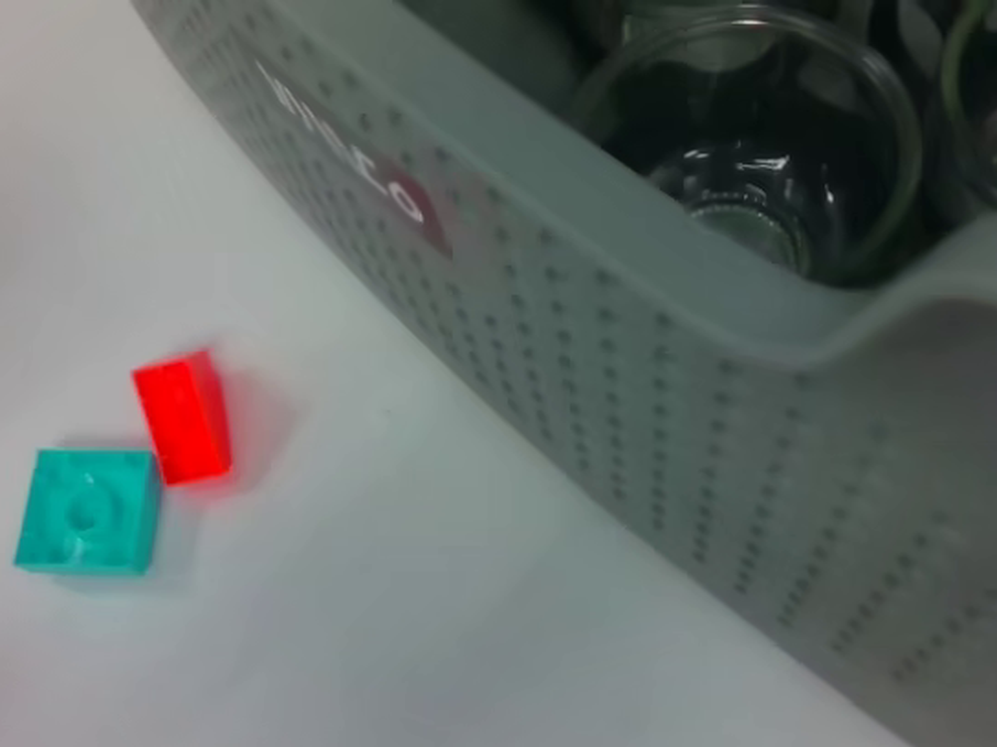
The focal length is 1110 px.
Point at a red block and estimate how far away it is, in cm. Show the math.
Pixel: (182, 398)
Endpoints: (171, 361), (202, 478)
Span in the image = √((202 − 171)² + (478 − 361)²) = 121 px
Real span ≈ 3.0 cm
Depth = focal length × real span / span in the image = 1110 × 3.0 / 121 = 27.5 cm
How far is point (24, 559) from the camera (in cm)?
27.7
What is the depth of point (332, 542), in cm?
27.9
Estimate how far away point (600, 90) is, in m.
0.259
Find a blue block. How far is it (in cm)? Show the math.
Pixel: (92, 508)
Endpoints: (26, 512), (156, 512)
Span in the image = 156 − 26 = 130 px
Real span ≈ 3.2 cm
Depth = focal length × real span / span in the image = 1110 × 3.2 / 130 = 27.3 cm
